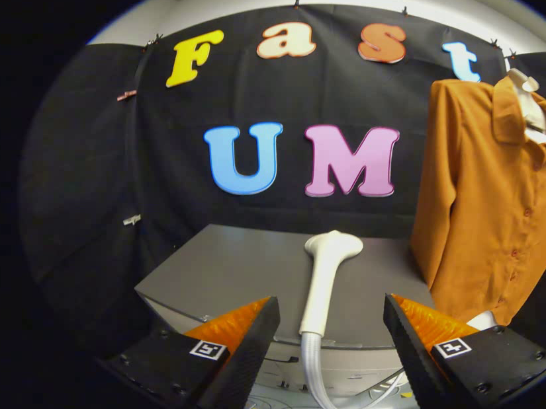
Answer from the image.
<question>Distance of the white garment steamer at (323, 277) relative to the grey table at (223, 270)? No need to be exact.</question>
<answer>20 centimetres.</answer>
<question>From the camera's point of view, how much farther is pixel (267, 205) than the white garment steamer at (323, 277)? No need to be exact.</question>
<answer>57 centimetres.</answer>
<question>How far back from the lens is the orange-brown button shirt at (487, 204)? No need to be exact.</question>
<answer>22 centimetres.</answer>
